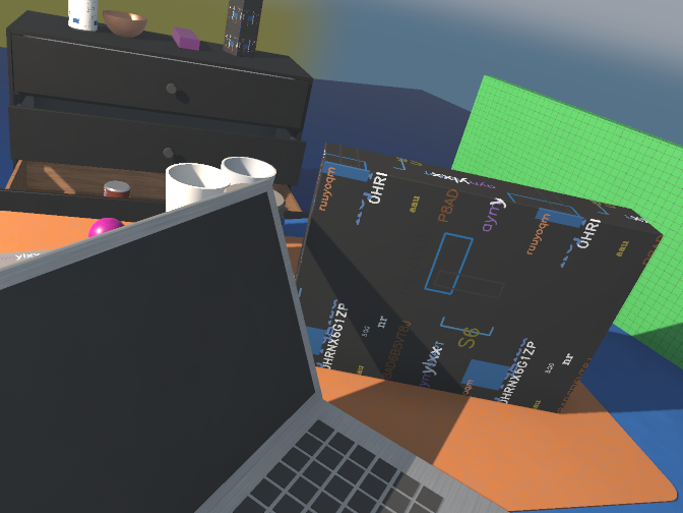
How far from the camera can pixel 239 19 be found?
5.165 ft

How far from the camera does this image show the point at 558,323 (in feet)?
1.640

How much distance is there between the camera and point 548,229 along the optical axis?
0.456 meters

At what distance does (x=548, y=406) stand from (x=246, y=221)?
356mm

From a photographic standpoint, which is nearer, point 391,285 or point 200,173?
point 391,285

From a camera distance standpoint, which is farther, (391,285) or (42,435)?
(391,285)

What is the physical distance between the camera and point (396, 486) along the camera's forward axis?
407mm

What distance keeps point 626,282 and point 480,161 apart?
466 millimetres

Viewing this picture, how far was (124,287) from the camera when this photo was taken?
30.2 centimetres

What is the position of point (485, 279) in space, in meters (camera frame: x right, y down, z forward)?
(0.124, 0.020, 0.478)

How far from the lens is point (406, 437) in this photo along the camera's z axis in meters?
0.471

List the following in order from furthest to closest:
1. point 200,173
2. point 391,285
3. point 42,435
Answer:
point 200,173 > point 391,285 > point 42,435

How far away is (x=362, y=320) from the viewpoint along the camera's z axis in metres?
0.497

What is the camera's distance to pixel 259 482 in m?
0.378

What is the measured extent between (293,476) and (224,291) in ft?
0.470

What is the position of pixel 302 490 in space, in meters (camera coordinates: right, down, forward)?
(-0.028, 0.165, 0.382)

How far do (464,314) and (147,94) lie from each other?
1244 mm

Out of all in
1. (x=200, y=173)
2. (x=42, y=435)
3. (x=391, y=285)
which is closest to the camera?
(x=42, y=435)

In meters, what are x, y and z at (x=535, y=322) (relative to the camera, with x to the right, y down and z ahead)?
(0.173, 0.059, 0.499)

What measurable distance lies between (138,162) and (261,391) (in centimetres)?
120.5

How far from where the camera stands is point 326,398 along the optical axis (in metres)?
0.488

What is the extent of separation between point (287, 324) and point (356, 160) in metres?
0.144
